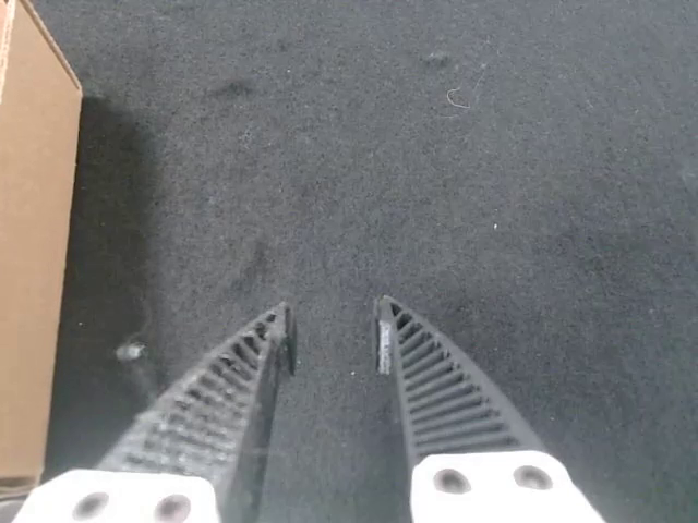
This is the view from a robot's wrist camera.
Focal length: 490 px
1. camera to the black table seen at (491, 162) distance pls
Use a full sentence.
In camera coordinates, the black table seen at (491, 162) has a depth of 19.2cm.
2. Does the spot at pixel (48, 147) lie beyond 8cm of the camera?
yes
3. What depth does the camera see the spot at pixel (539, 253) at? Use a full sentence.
The image puts the spot at pixel (539, 253) at a depth of 17.8cm.
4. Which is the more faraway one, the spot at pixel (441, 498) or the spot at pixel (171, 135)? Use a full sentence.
Comparing the spot at pixel (441, 498) with the spot at pixel (171, 135), the object at greater depth is the spot at pixel (171, 135).
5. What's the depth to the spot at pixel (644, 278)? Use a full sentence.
The spot at pixel (644, 278) appears at a camera distance of 17.4cm.
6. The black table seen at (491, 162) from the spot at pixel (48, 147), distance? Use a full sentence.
From the black table seen at (491, 162) to the spot at pixel (48, 147) it is 15.2cm.
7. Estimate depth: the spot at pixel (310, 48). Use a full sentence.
Along the camera's viewing axis, the spot at pixel (310, 48) is 21.2cm out.
